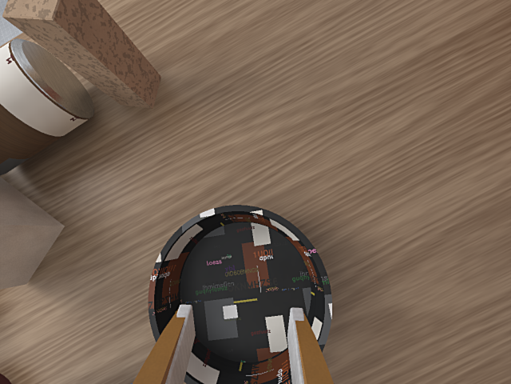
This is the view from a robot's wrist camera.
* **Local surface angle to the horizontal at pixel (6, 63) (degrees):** 7
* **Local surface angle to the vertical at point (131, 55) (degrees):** 0
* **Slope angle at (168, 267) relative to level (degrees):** 76
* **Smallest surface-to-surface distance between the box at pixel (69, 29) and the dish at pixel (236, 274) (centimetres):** 12.4
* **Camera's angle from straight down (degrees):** 12
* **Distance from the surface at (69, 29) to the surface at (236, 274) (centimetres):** 20.4
